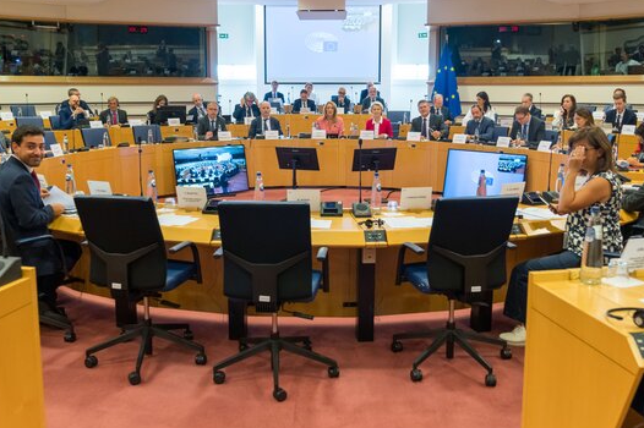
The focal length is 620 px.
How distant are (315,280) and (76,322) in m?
1.99

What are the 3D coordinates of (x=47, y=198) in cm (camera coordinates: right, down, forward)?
(-204, -11, 453)

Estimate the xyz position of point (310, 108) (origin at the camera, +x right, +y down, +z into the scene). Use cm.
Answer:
(-25, -223, 1288)

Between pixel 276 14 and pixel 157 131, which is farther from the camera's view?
pixel 276 14

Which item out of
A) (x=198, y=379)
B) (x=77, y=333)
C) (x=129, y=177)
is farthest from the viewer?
(x=129, y=177)

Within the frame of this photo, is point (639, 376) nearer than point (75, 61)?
Yes

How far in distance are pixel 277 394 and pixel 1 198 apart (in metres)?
2.19

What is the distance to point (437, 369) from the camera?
3732 millimetres

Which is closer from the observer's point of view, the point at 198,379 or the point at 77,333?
the point at 198,379

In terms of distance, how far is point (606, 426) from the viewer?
6.59ft

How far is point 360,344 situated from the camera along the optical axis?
4083 mm

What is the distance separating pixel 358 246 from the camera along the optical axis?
3752 mm

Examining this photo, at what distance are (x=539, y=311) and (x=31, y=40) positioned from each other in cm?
1318

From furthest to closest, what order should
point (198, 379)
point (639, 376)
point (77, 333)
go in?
1. point (77, 333)
2. point (198, 379)
3. point (639, 376)

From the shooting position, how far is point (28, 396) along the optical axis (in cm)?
248

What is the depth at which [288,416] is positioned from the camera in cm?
318

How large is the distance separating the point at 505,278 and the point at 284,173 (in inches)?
219

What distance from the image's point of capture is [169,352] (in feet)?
13.0

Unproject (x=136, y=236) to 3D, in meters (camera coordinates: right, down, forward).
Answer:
(-1.05, 0.13, 3.47)

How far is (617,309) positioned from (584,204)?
1530mm

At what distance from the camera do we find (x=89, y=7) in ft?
42.5

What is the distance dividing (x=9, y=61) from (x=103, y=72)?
187 cm

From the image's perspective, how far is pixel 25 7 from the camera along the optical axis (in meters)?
12.5
